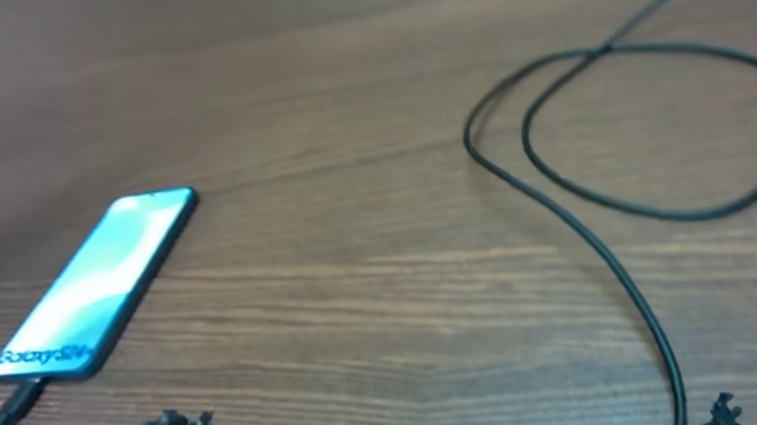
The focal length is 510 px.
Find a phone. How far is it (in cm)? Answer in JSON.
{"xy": [60, 346], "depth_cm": 30.4}
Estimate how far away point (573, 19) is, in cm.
45.8
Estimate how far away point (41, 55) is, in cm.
66.8
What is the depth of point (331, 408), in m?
0.25
